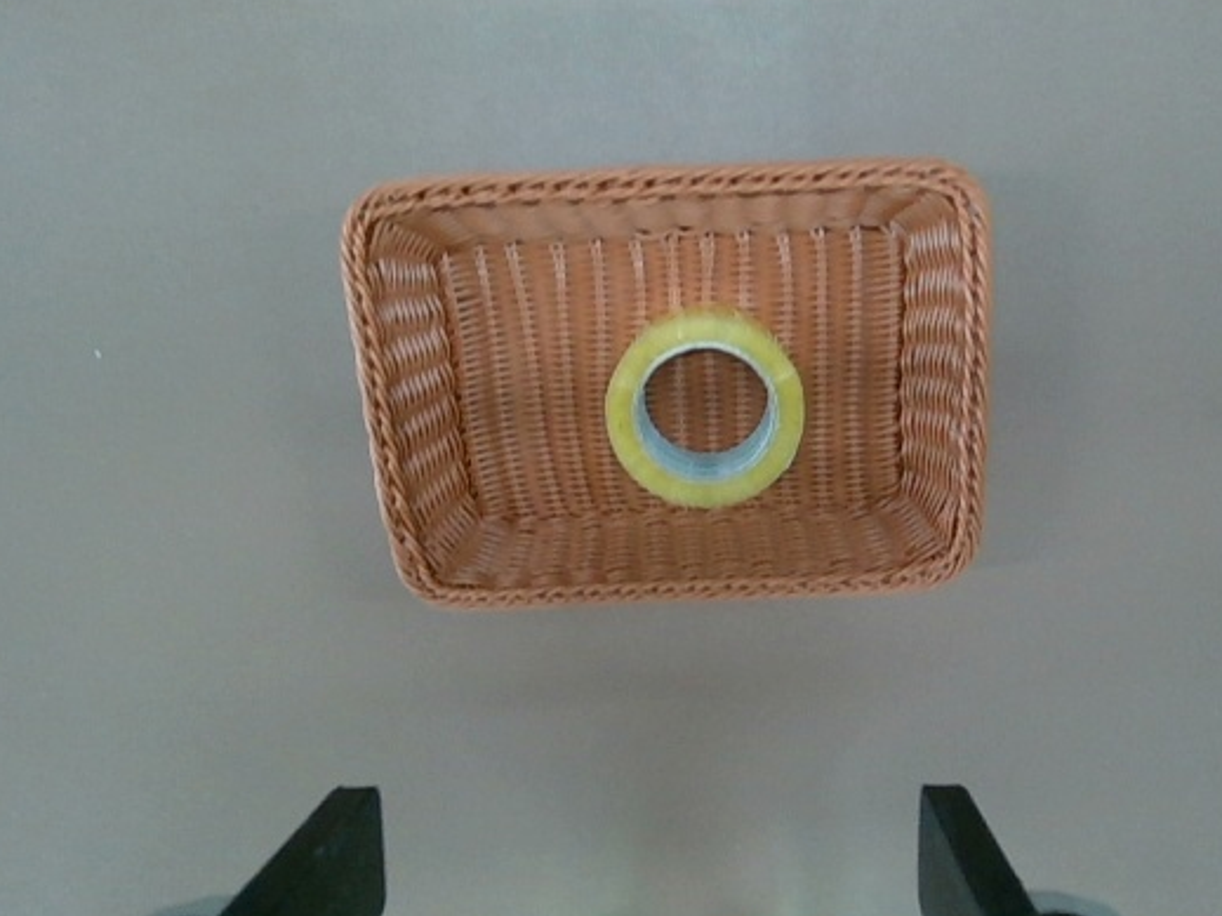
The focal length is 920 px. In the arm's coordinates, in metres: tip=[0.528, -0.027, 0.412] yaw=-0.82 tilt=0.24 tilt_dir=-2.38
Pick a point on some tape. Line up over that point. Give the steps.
Tape: at (705, 479)
Where the gripper would land: (690, 343)
Error right in the image ≈ 0.008 m
Error up in the image ≈ -0.068 m
Image right, in the arm's axes = (cos(yaw), sin(yaw)) = (cos(-0.82), sin(-0.82)) = (0.682, -0.731)
Image up, in the arm's axes = (-sin(yaw), cos(yaw)) = (0.731, 0.682)
Move = error right × image right + error up × image up = 0.008 × (0.682, -0.731) + (-0.068) × (0.731, 0.682) = (-0.044, -0.052) m
Target = tip + move = (0.528, -0.027) + (-0.044, -0.052) = (0.484, -0.079) m
Distance to move = √((-0.044)² + (-0.052)²) = 0.068 m
Already lined up (within 0.02 m)? 0.068 ≥ 0.02, so no
